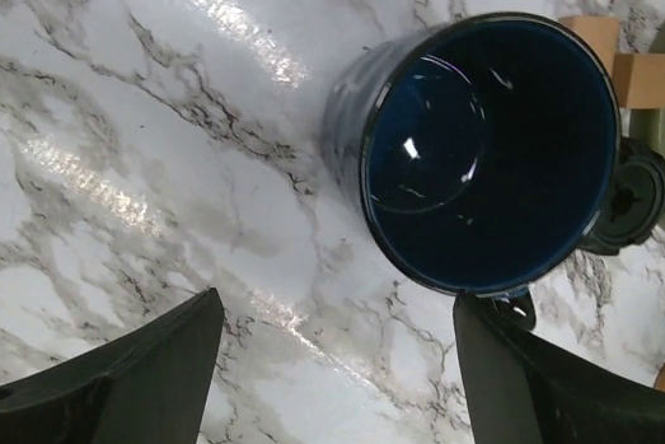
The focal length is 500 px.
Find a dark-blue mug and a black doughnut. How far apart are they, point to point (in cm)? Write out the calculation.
Dark-blue mug: at (495, 145), depth ≈ 22.6 cm
Black doughnut: at (635, 190), depth ≈ 23.9 cm
Gap in the image plane ≈ 7.4 cm
Depth gap = 23.9 − 22.6 = 1.3 cm
Straight-line distance = √(gap in the image plane² + depth gap²) = √(7.4² + 1.3²) = 7.5 cm
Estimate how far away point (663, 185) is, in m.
0.240
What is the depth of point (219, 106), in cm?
20.9
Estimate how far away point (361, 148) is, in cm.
14.1
